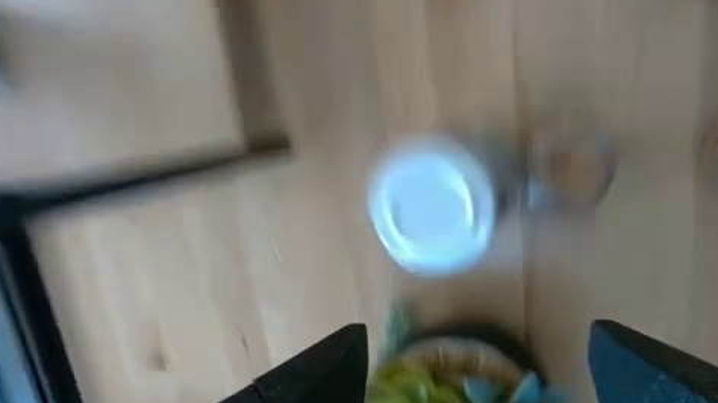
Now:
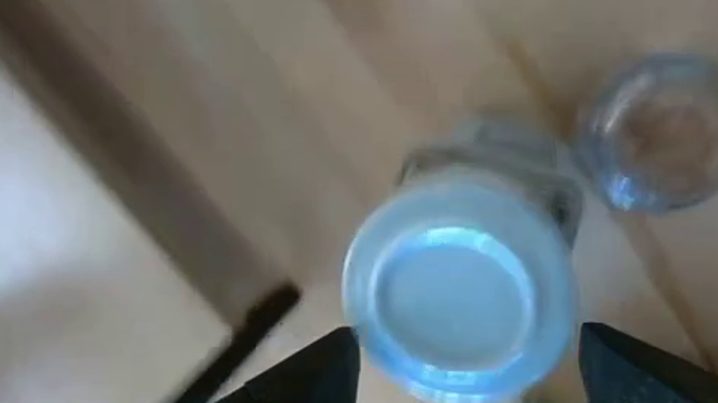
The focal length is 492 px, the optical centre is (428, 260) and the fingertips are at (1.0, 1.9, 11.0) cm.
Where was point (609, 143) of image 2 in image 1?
[538, 160]
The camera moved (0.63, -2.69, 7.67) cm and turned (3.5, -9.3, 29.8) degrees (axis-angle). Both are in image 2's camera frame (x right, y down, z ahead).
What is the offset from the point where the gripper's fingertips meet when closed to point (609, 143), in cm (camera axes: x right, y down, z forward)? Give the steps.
Match in image 1: (538, 160)
Lens distortion: small
With the camera's turn undone = (538, 160) rotated by (-3.5, 9.3, -29.8) degrees = (560, 123)
Parallax in x = 560 - 609 = -49 px
Pixels from centre = 560 - 428 = 132 px
Depth = (focal length * move right - pixels from centre * move ahead) / parallax = (492 * 0.63 - 132 * 7.67) / (-49) = (309.96 - 1012.44) / (-49) = -702.48 / (-49) = 14.3 cm
Right of the camera = (x - centre x) * depth / focal length = (609 - 428) * 14.3 / 492 = 5.3 cm
Down from the camera = (y - centre y) * depth / focal length = (143 - 260) * 14.3 / 492 = -3.4 cm
From the fingertips = (right, down, depth) - fingertips = (5.3, -3.4, 14.3) - (1.0, 1.9, 11.0) = (4.3, -5.3, 3.3) cm
If I closed now, would that point be between the fingertips? no
